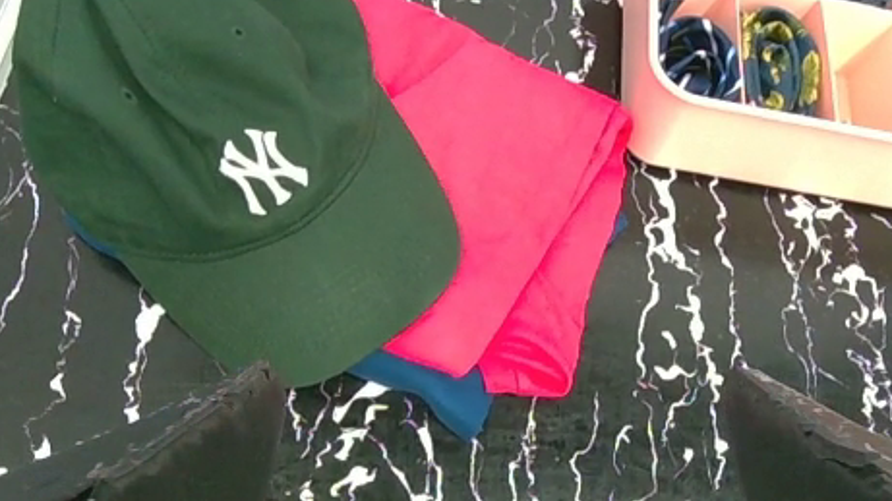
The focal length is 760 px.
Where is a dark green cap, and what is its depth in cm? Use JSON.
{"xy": [206, 126], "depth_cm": 33.5}
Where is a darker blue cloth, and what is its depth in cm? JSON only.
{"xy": [428, 393], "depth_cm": 38.1}
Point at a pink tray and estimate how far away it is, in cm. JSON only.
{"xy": [825, 165], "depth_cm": 46.5}
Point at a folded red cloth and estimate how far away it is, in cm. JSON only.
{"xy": [496, 204], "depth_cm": 42.0}
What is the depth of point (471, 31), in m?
0.47
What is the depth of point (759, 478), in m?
0.13
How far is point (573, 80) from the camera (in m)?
0.51
